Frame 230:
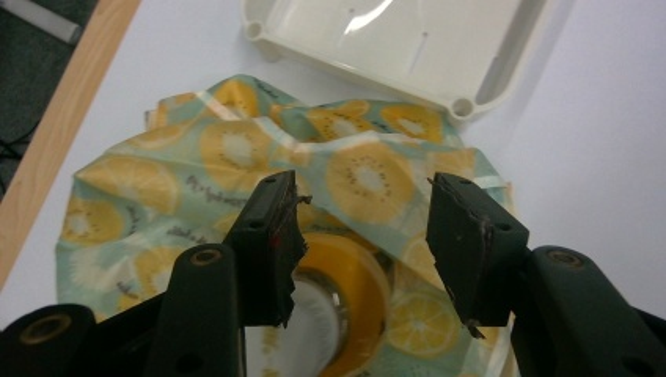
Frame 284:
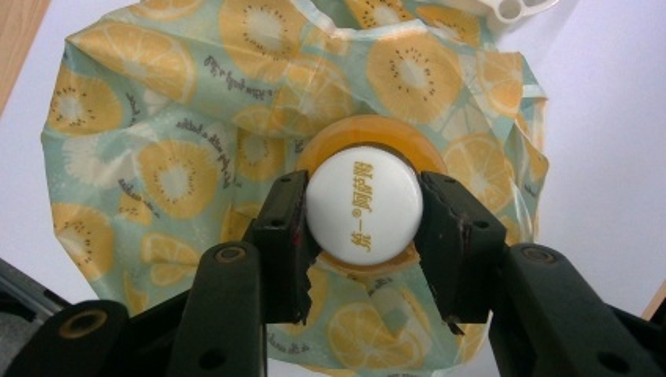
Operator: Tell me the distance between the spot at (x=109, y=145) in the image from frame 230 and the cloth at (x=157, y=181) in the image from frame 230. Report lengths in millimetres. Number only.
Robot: 176
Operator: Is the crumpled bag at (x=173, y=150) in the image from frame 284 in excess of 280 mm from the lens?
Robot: no
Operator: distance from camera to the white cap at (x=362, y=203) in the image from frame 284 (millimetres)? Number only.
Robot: 91
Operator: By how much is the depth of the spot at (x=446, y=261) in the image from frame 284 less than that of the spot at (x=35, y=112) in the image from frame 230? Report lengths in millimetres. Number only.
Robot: 1129
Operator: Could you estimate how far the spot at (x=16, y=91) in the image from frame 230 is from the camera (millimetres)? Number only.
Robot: 1240
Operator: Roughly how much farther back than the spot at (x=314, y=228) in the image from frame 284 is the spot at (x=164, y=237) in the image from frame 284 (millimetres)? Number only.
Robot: 116
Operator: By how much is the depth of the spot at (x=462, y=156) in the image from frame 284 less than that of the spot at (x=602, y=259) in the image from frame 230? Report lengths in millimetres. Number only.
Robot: 46
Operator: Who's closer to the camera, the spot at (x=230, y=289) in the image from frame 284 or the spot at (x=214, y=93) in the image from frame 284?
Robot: spot at (x=230, y=289) in the image from frame 284
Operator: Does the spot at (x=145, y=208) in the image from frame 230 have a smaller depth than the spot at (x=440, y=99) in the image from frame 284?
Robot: no
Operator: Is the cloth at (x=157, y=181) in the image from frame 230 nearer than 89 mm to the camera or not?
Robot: no
